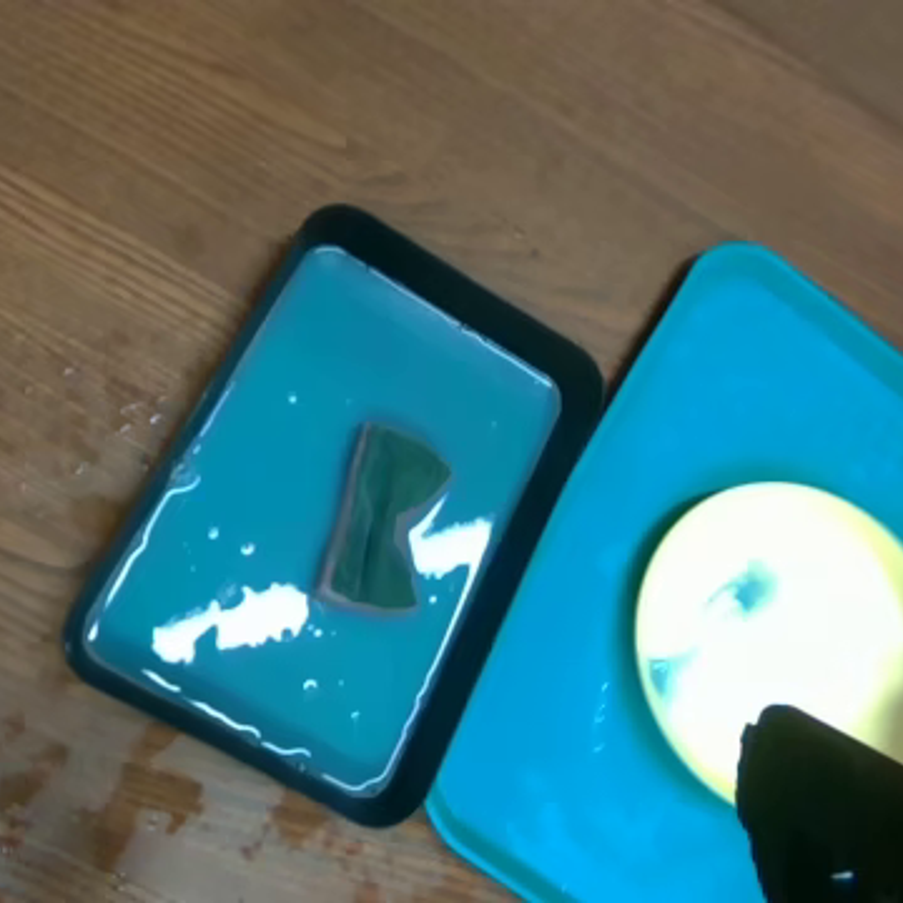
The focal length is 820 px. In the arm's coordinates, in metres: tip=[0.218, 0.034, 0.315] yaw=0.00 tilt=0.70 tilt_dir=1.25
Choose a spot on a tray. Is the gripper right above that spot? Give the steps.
Tray: pixel (598, 751)
Going straight down, the gripper lands at: (173, 648)
Gap right in the picture ≈ 0.229 m
Gap up in the picture ≈ -0.054 m
Picture right, in the arm's axes = (cos(yaw), sin(yaw)) = (cos(0.00), sin(0.00)) = (1.000, 0.000)
Picture up, in the arm's axes = (-sin(yaw), cos(yaw)) = (0.000, 1.000)
Move = gap right × picture right + gap up × picture up = 0.229 × (1.000, 0.000) + (-0.054) × (0.000, 1.000) = (0.229, -0.054) m
Target = tip + move = (0.218, 0.034) + (0.229, -0.054) = (0.447, -0.020) m
Length of the move = √(0.229² + (-0.054)²) = 0.235 m
Lined up (within 0.02 m)? 0.235 ≥ 0.02, so no
